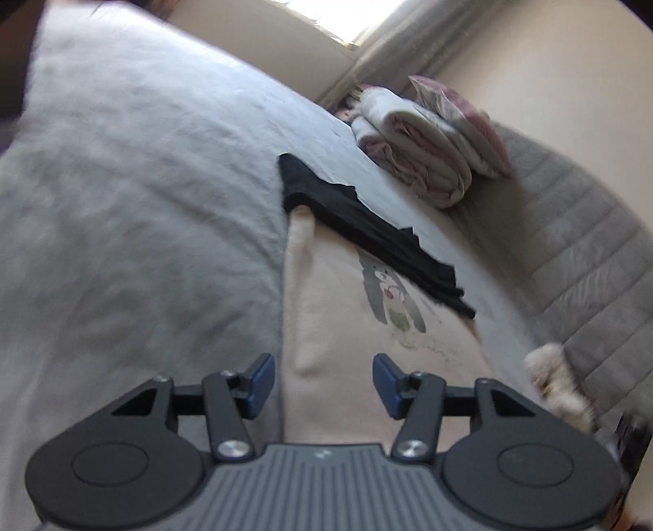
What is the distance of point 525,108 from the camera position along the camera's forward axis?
1.292 meters

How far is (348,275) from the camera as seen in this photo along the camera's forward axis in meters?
0.266

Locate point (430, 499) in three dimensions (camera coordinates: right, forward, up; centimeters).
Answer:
(1.9, 4.3, -3.8)

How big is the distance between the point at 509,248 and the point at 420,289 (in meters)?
0.878

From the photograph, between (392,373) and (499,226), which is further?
(499,226)

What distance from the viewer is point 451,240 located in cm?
83.3

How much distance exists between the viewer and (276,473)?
0.051 metres

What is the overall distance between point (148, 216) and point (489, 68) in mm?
2613

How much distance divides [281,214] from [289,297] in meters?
0.090

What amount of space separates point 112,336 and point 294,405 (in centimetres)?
9.3

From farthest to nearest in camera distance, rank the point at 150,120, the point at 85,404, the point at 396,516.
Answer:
the point at 150,120 > the point at 85,404 > the point at 396,516

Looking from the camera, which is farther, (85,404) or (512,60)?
(512,60)

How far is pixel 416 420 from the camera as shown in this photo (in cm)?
7.1

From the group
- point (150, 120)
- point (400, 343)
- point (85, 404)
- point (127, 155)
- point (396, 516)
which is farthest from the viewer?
point (400, 343)

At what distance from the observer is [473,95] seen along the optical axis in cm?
168.1

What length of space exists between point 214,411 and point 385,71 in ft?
8.406

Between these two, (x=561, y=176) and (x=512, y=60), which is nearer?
(x=561, y=176)

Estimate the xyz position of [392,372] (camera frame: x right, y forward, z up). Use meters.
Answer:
(0.028, 0.115, -0.033)

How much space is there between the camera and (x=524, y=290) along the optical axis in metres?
0.887

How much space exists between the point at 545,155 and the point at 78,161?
161.5 cm

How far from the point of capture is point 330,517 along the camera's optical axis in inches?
1.58

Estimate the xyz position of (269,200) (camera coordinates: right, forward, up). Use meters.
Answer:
(-0.045, 0.247, 0.073)

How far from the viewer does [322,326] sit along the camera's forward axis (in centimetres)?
20.0
